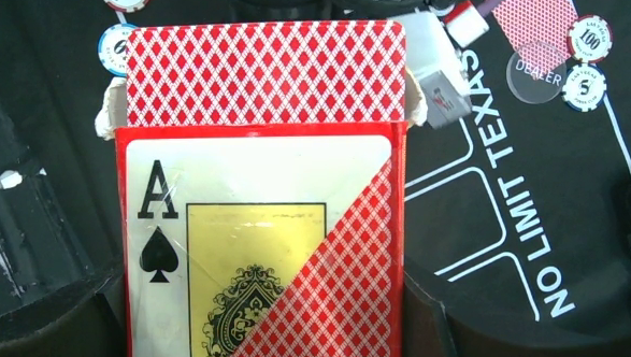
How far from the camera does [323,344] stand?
0.103 meters

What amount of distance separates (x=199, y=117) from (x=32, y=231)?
0.308 meters

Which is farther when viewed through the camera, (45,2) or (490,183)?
(490,183)

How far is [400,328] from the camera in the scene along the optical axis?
77 mm

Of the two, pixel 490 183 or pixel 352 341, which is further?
pixel 490 183

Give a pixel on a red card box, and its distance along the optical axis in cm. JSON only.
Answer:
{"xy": [264, 280], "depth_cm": 10.2}

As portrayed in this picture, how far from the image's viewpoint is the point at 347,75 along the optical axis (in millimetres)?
102

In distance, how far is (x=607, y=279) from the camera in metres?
0.428

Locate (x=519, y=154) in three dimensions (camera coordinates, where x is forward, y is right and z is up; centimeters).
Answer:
(40.8, 17.0, 2.0)

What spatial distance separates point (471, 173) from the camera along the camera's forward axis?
0.401 m

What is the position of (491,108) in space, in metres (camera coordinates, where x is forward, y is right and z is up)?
(0.402, 0.145, 0.058)

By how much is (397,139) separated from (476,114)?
1.057 feet

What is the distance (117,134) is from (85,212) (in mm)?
277

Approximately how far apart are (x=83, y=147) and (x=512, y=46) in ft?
1.165

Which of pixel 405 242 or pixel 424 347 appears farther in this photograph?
pixel 405 242

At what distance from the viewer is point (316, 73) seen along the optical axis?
0.336 ft

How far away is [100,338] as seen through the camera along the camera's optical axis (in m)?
0.072

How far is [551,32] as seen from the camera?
40.9cm
